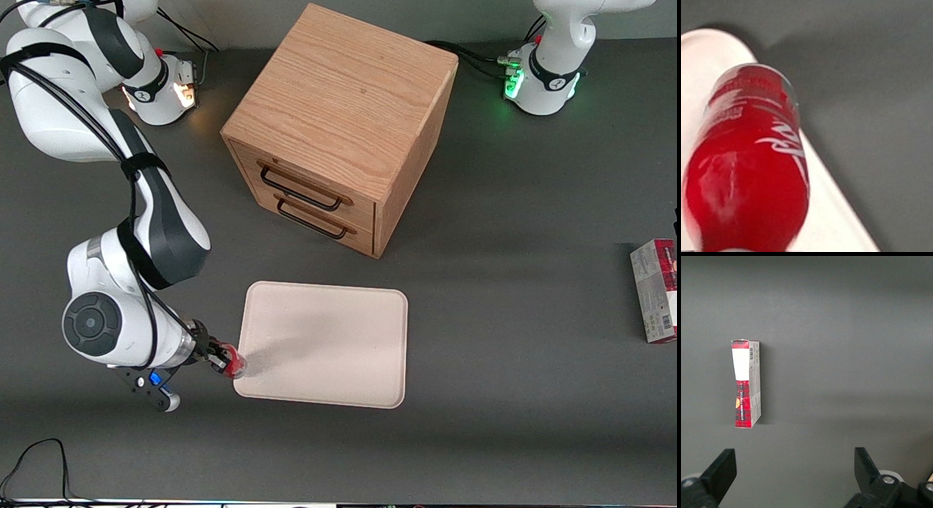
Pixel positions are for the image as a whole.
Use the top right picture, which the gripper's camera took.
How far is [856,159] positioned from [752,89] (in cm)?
13.4

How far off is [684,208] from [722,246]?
39 millimetres

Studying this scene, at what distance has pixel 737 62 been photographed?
0.320 meters

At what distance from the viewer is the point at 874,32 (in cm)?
32.3

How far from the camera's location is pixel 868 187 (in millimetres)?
353

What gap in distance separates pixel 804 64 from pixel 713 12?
68 mm

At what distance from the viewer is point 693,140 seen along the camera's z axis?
0.334 m

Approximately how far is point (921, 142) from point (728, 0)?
161 millimetres

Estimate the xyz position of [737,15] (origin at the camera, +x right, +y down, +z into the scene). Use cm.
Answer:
(-4.5, -7.1, 31.4)

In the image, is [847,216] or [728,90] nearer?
[728,90]

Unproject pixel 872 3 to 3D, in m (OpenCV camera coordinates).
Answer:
(0.041, -0.078, 0.318)

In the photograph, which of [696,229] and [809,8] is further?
[809,8]

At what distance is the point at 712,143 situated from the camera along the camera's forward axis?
0.600 ft

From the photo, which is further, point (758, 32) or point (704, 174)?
point (758, 32)

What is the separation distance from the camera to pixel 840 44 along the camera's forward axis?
32.3 centimetres

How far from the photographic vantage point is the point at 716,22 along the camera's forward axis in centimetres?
31.4

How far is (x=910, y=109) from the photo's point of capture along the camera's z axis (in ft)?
1.112
